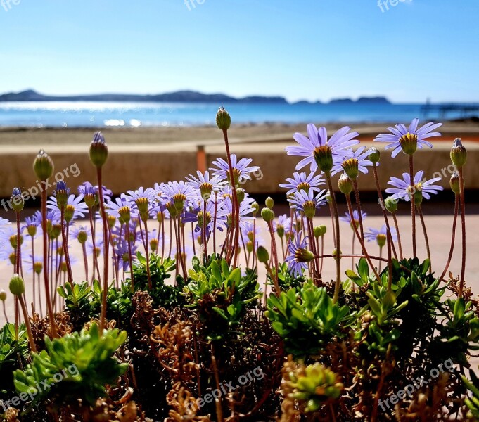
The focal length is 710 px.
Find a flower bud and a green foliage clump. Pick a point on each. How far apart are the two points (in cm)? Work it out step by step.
Flower bud: pixel (98, 150), depth ≈ 30.9 cm
Green foliage clump: pixel (74, 368), depth ≈ 29.9 cm
Difference in the image plane ≈ 9.3 cm
Depth difference = 30.9 − 29.9 = 1.0 cm
Straight-line distance = √(difference in the image plane² + depth difference²) = √(9.3² + 1.0²) = 9.4 cm
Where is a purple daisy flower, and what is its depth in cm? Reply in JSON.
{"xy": [321, 141], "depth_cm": 34.0}
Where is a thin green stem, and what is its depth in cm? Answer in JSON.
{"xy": [337, 238], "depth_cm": 30.7}
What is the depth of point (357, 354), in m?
0.333
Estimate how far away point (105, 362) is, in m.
0.304
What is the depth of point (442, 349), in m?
0.338
